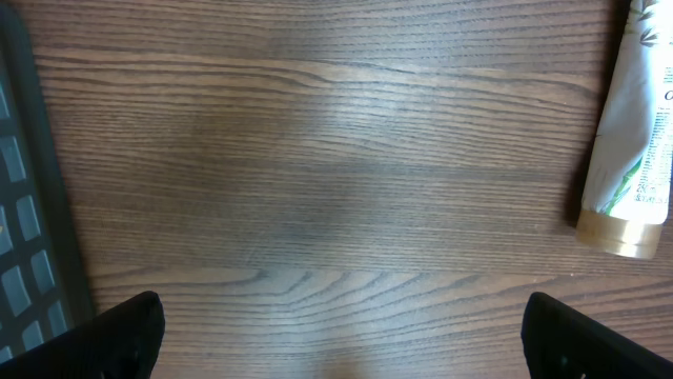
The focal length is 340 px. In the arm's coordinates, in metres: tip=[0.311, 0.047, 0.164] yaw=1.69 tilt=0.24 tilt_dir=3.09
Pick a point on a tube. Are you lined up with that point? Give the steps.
Tube: pixel (625, 198)
Going straight down, the gripper lands at: (327, 185)
Error right in the image ≈ 0.209 m
Error up in the image ≈ -0.001 m
Image right, in the arm's axes = (cos(yaw), sin(yaw)) = (cos(1.69), sin(1.69)) = (-0.119, 0.993)
Image up, in the arm's axes = (-sin(yaw), cos(yaw)) = (-0.993, -0.119)
Move = error right × image right + error up × image up = 0.209 × (-0.119, 0.993) + (-0.001) × (-0.993, -0.119) = (-0.024, 0.208) m
New position = tip + move = (0.311, 0.047) + (-0.024, 0.208) = (0.287, 0.255) m
Distance to move = √((-0.024)² + 0.208²) = 0.209 m
Lined up (within 0.02 m)? 0.209 ≥ 0.02, so no
